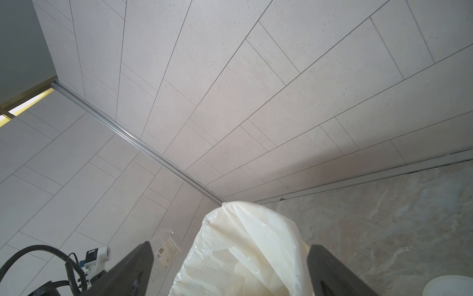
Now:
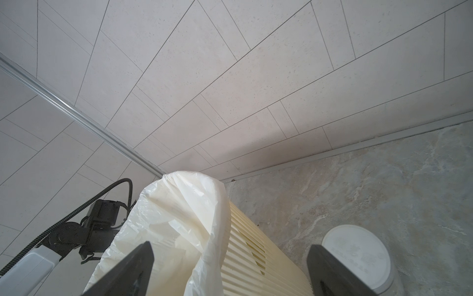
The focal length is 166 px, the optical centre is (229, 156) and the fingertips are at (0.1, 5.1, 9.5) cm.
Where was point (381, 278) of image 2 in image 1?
out of view
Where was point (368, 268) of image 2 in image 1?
out of view
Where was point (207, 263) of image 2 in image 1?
out of view
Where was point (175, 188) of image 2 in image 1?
[234, 216]
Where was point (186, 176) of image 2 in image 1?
[248, 208]
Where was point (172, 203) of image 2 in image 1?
[231, 230]
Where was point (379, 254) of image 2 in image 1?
out of view
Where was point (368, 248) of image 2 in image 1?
out of view
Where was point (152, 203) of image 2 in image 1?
[213, 230]
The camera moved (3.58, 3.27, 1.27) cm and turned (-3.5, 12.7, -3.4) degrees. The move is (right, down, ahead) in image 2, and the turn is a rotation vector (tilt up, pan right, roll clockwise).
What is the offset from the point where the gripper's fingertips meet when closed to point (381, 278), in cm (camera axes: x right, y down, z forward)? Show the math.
In image 1: out of view, so can't triangulate
Depth by eye ≈ 16.4 cm
Right of the camera ≈ 15.1 cm
Down from the camera ≈ 11.2 cm
From the fingertips = (right, down, depth) - fingertips = (15.1, 11.2, 16.4) - (0.1, 5.1, 9.5) = (15.0, 6.1, 6.9) cm
Between the fingers? no
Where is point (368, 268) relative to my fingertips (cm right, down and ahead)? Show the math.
In image 1: out of view, so can't triangulate
Depth by eye ≈ 17.2 cm
Right of the camera ≈ 14.5 cm
Down from the camera ≈ 10.8 cm
From the fingertips = (right, down, depth) - fingertips = (14.5, 10.8, 17.2) - (0.1, 5.1, 9.5) = (14.4, 5.7, 7.7) cm
Between the fingers? no
